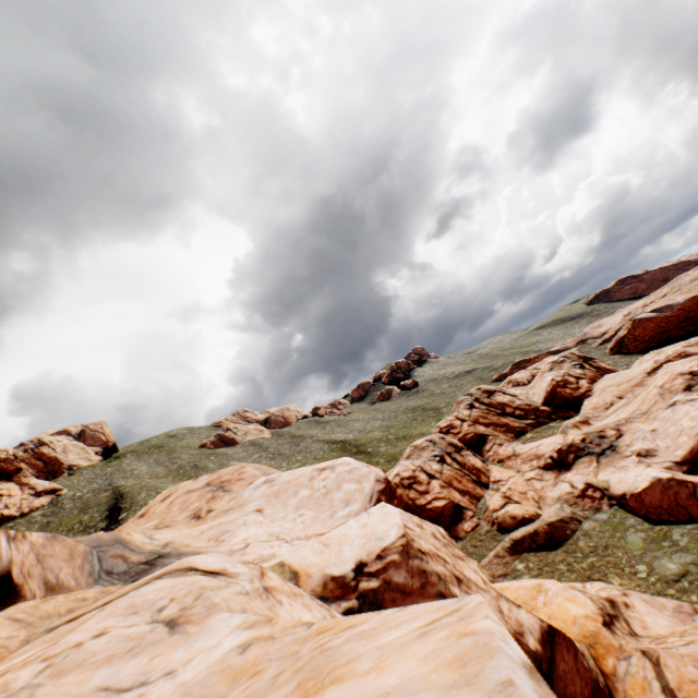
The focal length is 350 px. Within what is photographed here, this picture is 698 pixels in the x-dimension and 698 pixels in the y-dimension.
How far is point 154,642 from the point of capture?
5.46m

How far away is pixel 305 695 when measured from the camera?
2.76 metres

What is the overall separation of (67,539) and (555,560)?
99.2 feet

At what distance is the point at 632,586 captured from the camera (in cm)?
2178

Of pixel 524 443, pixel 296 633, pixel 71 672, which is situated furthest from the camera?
pixel 524 443

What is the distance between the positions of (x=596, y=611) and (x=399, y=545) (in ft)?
38.7

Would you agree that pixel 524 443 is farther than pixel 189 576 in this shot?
Yes

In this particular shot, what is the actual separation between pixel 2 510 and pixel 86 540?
248ft

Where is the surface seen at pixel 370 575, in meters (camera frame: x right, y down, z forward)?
(0.62, 6.63, 10.23)

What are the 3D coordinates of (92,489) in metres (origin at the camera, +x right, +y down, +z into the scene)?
(-52.16, 28.46, 70.88)

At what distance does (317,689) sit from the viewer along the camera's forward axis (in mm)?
2719

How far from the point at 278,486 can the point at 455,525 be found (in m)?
22.1

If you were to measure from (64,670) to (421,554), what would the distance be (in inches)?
350

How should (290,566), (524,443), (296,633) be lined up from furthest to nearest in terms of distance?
(524,443), (290,566), (296,633)

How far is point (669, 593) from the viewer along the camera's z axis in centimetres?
2042

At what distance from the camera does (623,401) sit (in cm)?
4184

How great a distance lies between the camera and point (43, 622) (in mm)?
7844

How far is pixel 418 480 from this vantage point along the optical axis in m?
37.6

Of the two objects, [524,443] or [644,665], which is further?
[524,443]

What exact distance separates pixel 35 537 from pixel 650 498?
3608cm

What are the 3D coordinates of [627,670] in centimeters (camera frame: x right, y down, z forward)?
(1040, 1199, 1303)

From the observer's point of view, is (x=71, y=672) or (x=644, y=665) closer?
(x=71, y=672)

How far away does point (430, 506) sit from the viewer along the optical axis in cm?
3500
